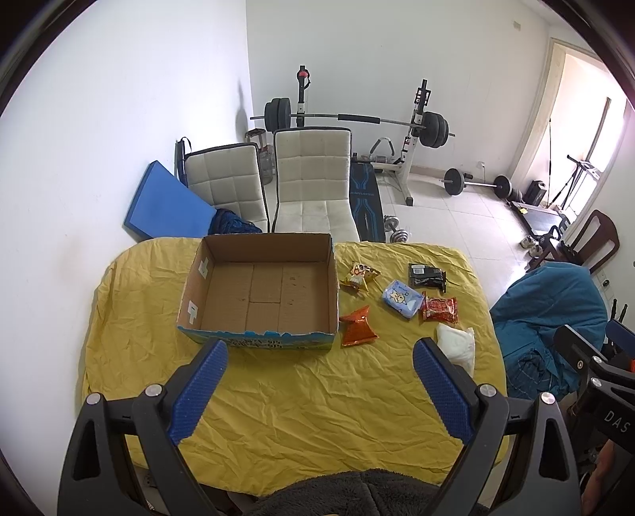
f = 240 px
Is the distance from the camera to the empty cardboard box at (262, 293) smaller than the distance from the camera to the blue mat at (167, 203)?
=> Yes.
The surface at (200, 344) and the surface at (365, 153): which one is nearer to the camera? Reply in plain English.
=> Measured from the camera, the closer of the surface at (200, 344) and the surface at (365, 153) is the surface at (200, 344).
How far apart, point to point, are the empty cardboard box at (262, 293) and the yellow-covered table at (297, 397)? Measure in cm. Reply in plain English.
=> Measured in 3D, the distance from the empty cardboard box at (262, 293) to the yellow-covered table at (297, 397) is 27.1 cm.
